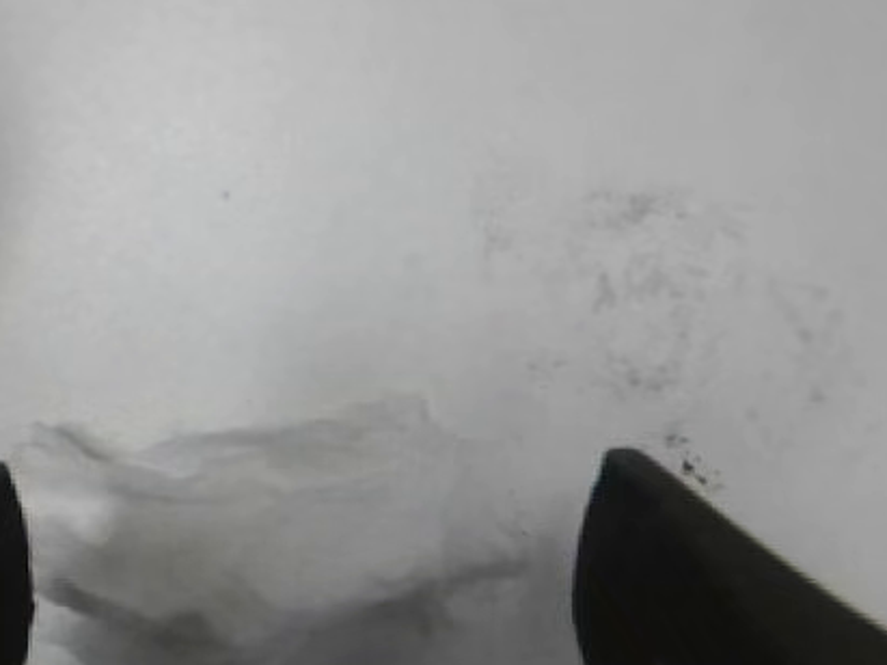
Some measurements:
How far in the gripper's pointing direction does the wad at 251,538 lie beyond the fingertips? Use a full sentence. The forward distance from the fingertips along the tool axis to the wad at 251,538 is 3.2 cm.
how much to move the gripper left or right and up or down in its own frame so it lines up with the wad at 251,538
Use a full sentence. Move the gripper 0.8 cm to the left and 2.2 cm down.
